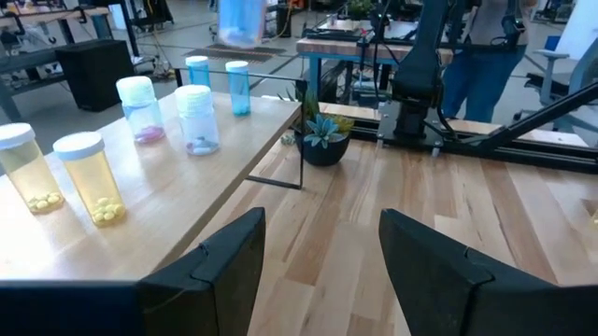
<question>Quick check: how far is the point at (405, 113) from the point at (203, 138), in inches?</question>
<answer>Approximately 17.5 inches</answer>
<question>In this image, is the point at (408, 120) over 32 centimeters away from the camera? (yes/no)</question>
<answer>Yes</answer>
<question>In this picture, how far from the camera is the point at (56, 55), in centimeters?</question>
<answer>Approximately 275.8 centimeters</answer>
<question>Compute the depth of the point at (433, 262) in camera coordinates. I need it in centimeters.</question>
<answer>Approximately 7.3 centimeters</answer>
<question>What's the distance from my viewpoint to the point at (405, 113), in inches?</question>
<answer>Approximately 23.9 inches</answer>
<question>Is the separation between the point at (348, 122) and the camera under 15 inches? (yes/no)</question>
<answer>No</answer>
